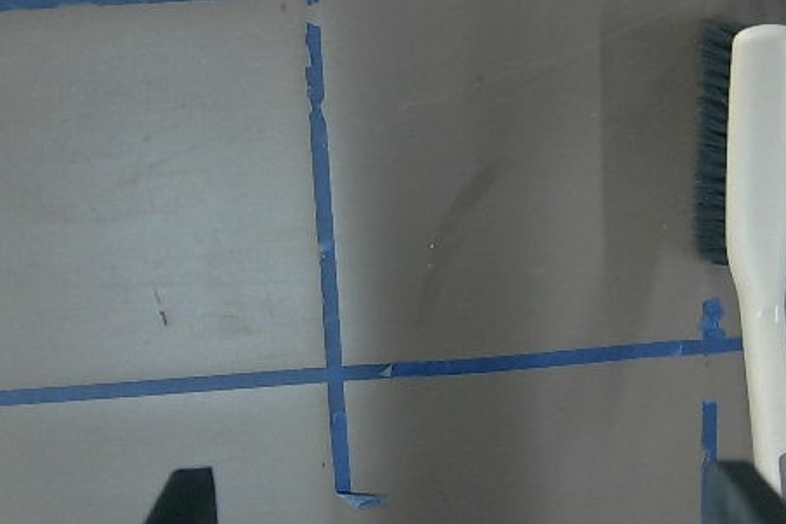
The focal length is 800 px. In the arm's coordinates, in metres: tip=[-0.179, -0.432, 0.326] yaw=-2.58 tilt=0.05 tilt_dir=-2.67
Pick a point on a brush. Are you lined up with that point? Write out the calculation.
Brush: pixel (748, 63)
Spot straight below the gripper: (388, 227)
Offset right in the image: about 0.195 m
Offset up in the image: about 0.092 m
Image right, in the arm's axes = (cos(yaw), sin(yaw)) = (cos(-2.58), sin(-2.58)) = (-0.846, -0.533)
Image up, in the arm's axes = (-sin(yaw), cos(yaw)) = (0.533, -0.846)
Move = offset right * image right + offset up * image up = 0.195 * (-0.846, -0.533) + 0.092 * (0.533, -0.846) = (-0.116, -0.182) m
Target = tip + move = (-0.179, -0.432) + (-0.116, -0.182) = (-0.295, -0.614) m
Distance to move = sqrt((-0.116)^2 + (-0.182)^2) = 0.216 m
Lined up (within 0.02 m)? 0.216 >= 0.02, so no
